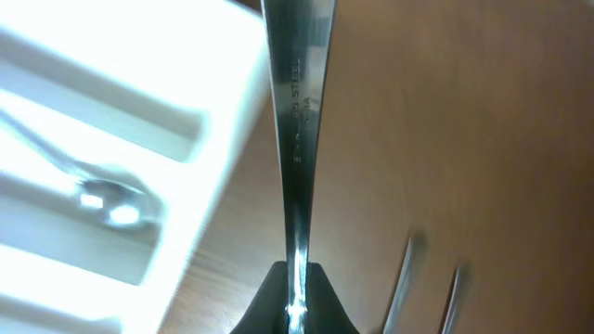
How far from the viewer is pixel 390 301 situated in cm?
31.2

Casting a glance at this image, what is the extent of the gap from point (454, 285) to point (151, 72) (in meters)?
0.361

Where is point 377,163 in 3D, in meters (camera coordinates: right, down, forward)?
(0.079, -0.002, 0.287)

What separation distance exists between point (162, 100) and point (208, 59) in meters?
0.050

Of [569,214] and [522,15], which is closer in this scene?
[522,15]

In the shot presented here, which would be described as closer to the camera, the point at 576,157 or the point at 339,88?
the point at 339,88

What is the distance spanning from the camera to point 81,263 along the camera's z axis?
25.7 centimetres

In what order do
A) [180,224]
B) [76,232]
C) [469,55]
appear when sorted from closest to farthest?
[180,224], [76,232], [469,55]

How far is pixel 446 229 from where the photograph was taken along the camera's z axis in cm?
31.0

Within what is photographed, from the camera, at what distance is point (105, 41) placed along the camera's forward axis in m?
0.234

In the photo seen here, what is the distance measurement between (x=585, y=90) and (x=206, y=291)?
1.419 ft

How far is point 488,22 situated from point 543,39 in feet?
0.207

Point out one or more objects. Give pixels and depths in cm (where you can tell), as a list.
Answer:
- container (93, 102): 24.0 cm
- spoon (112, 204): 25.4 cm
- steel utensil handle (297, 121)

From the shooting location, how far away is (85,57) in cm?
23.4

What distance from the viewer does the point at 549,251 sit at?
33.5 cm

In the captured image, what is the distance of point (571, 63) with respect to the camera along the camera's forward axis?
0.994ft

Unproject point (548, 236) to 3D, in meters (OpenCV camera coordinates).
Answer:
(0.282, 0.078, 0.331)

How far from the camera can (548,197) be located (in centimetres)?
32.4
